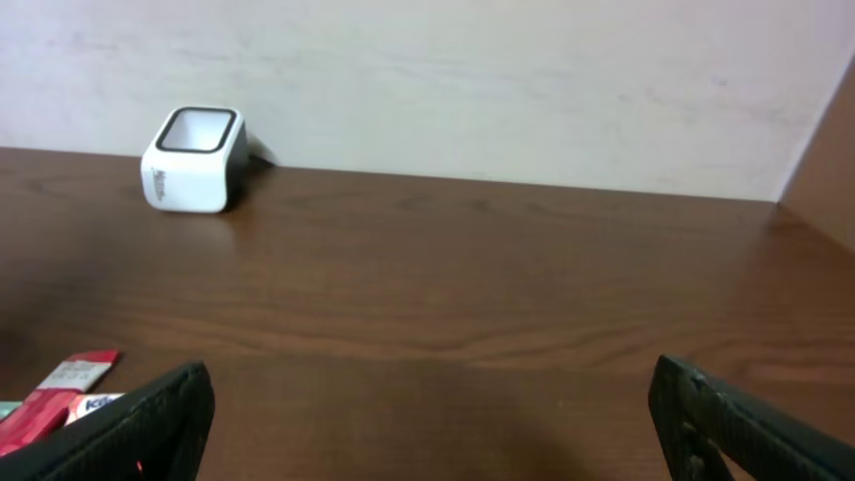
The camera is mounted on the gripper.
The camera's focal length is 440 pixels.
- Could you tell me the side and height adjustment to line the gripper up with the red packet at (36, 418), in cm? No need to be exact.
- left 22 cm; down 13 cm
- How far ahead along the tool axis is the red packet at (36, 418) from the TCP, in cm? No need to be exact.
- 11 cm
